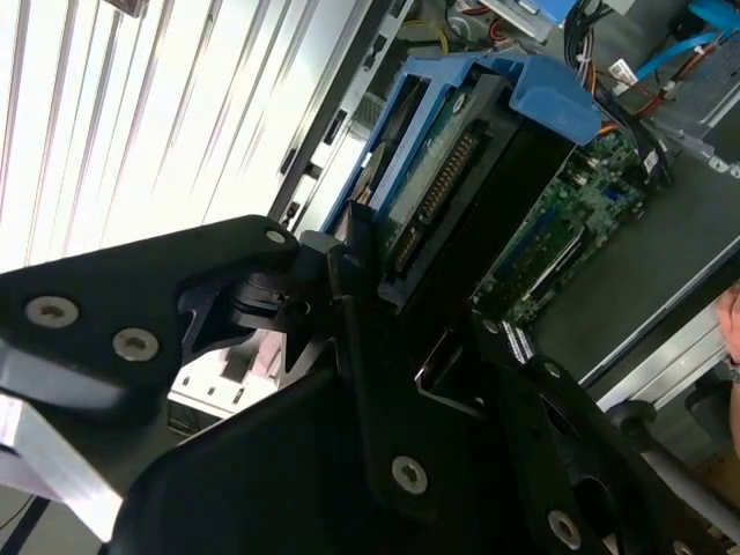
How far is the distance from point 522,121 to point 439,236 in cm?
3.3

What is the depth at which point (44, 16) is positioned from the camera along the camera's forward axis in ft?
1.430

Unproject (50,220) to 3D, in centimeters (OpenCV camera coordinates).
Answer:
(-38.4, -6.7, 54.9)

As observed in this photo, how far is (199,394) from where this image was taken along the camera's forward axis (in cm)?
69.9

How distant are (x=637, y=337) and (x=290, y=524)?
45.8cm

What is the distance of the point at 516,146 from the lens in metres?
0.104

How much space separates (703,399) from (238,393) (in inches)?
29.77

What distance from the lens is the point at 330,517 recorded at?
61mm

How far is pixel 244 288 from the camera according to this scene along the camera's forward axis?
4.12 inches

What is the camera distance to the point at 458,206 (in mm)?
113

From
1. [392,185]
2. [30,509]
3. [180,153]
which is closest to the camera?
[392,185]

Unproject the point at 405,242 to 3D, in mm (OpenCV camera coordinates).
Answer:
(10, -9, 124)

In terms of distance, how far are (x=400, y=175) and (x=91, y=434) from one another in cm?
11.4

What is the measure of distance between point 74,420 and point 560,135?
0.347ft

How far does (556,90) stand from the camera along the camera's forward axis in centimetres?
9.7

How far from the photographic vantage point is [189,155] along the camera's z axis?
1.657 feet

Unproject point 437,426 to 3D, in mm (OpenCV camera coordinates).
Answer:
(13, 28, 85)

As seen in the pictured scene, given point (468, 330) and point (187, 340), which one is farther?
point (468, 330)

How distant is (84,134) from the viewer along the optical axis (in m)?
0.494

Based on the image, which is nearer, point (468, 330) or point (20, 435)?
point (20, 435)

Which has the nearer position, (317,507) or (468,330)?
(317,507)

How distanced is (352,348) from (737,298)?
65.7 centimetres

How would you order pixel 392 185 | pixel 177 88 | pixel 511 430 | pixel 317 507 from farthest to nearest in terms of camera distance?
1. pixel 177 88
2. pixel 392 185
3. pixel 511 430
4. pixel 317 507
